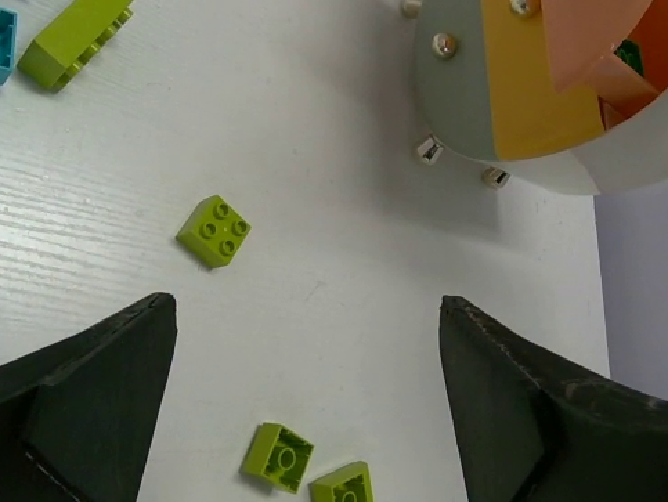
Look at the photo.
Now find how far the spot at pixel (307, 487) is from the spot at pixel (517, 488).
[A] 47 centimetres
[B] 31 centimetres
B
Which is nearer to us in this shot, the spot at pixel (256, 318) or the spot at pixel (555, 195)?
[A] the spot at pixel (555, 195)
[B] the spot at pixel (256, 318)
B
Measure the spot at pixel (414, 350) to the spot at pixel (256, 318), straight line.
[A] 5 centimetres
[B] 9 centimetres
[C] 17 centimetres
C
Say the depth of the spot at pixel (307, 487).
[A] 37 centimetres
[B] 20 centimetres
A
Which is closest to the camera between the spot at pixel (414, 350) and the spot at pixel (508, 493)?
[A] the spot at pixel (414, 350)
[B] the spot at pixel (508, 493)
B
